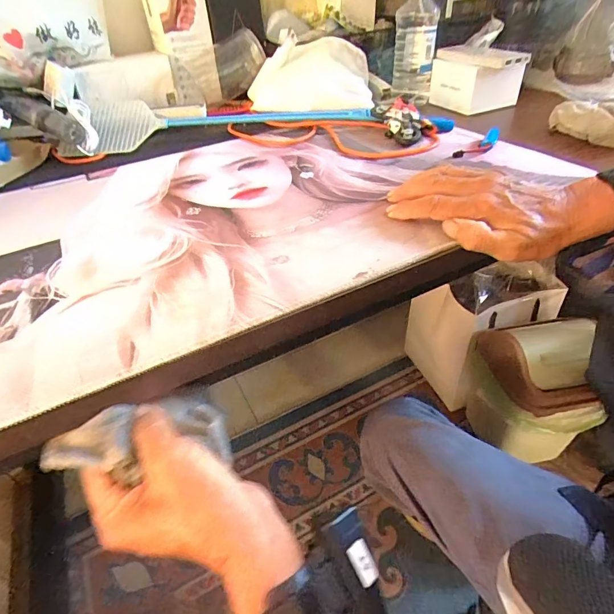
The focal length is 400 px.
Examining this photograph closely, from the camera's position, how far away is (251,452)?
1.039 metres

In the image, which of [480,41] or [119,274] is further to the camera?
[480,41]

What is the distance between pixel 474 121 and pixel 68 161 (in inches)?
25.43

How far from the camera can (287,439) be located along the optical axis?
41.81 inches

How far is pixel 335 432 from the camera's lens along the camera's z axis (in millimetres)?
1077

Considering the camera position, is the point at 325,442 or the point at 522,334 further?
the point at 325,442

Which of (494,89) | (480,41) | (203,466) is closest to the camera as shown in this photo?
(203,466)

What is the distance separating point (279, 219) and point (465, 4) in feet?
2.359

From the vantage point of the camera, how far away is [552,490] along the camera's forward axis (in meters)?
0.467

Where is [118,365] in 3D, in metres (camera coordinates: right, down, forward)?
(-0.127, 0.040, 0.270)

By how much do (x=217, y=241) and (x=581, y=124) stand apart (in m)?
0.514

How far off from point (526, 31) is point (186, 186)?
68.1cm

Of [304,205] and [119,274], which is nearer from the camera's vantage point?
[119,274]

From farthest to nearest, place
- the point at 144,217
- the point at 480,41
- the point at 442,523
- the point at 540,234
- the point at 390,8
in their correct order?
the point at 390,8 > the point at 480,41 > the point at 442,523 > the point at 144,217 > the point at 540,234

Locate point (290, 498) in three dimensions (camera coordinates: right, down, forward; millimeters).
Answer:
(-38, 451, 944)

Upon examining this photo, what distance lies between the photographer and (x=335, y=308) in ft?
1.105

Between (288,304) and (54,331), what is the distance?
6.88 inches

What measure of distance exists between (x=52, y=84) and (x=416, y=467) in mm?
778

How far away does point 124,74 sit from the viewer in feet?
2.124

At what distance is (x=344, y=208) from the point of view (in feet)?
1.386

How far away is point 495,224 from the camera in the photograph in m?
0.349

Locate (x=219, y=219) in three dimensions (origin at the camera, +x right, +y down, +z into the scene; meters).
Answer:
(-0.091, -0.092, 0.418)

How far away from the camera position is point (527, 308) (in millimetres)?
931
